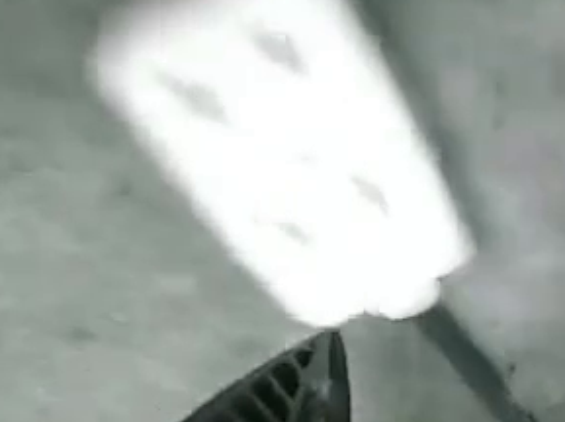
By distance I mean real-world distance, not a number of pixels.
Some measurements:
dist the point at (x=284, y=49) to the point at (x=505, y=368) - 0.072 m
depth to the point at (x=133, y=301) - 0.157 m
real distance the point at (x=180, y=116) to the point at (x=133, y=301) - 0.037 m
the point at (x=374, y=290) depth estimate - 0.146 m
